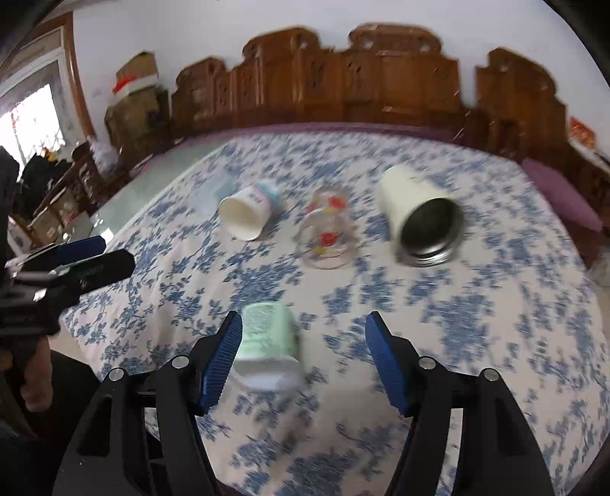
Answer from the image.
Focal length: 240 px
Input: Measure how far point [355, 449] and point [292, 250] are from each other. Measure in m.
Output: Estimated: 0.240 meters.
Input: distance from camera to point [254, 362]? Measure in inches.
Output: About 6.2 inches.
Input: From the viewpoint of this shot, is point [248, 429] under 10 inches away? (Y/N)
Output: Y
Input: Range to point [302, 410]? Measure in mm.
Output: Roughly 167 millimeters from the viewpoint.
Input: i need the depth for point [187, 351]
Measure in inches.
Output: Approximately 8.5 inches.
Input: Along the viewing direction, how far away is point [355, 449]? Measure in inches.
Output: About 5.4 inches from the camera.
